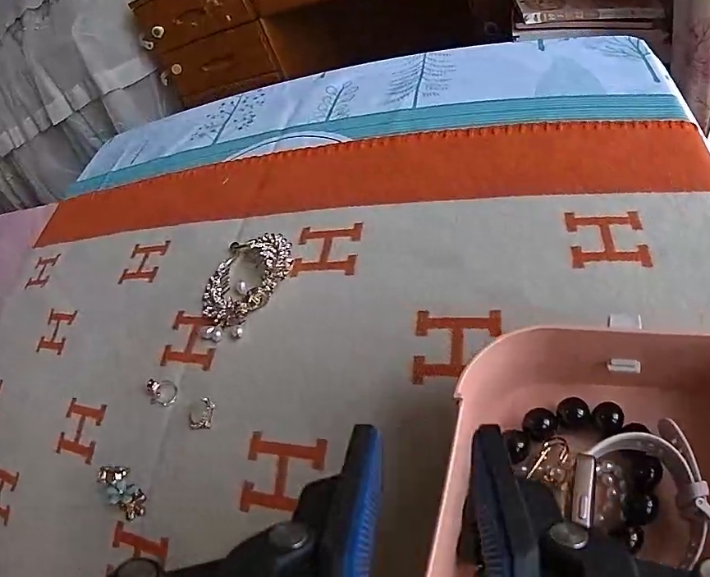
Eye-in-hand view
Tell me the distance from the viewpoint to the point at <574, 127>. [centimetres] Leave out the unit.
32.5

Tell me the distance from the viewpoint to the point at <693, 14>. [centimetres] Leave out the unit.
46.8

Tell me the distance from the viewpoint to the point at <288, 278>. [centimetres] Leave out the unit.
32.3

